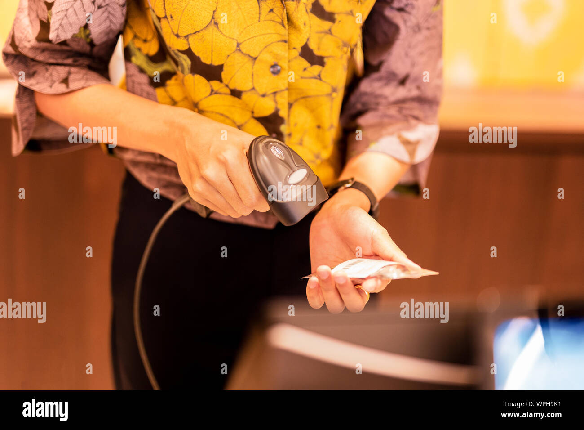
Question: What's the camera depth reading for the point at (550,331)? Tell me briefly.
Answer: Around 0.657 metres.

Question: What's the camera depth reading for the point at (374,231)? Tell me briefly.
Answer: Around 0.687 metres.

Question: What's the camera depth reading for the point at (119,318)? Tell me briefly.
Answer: Around 0.848 metres.

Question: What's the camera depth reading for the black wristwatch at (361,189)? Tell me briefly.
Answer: Around 0.780 metres.

